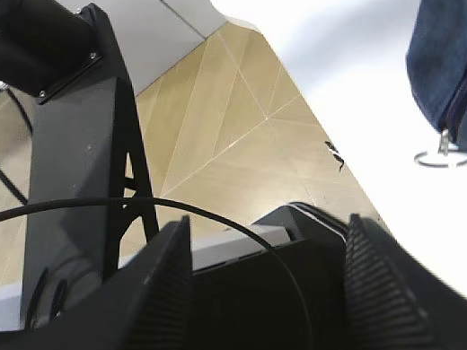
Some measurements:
Work out how far left or right the dark stand at (71, 134) is from the claw. Use inches. Count right as positive. -> -8.1
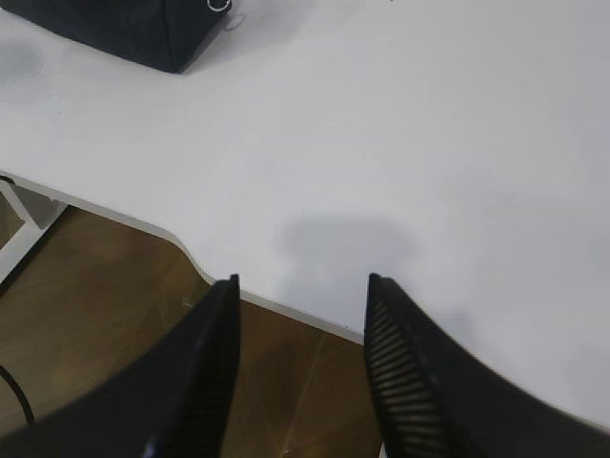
Work out how far left or right the lunch bag at (115, 29) is from the claw. Use inches. Positive means right. -> -6.5
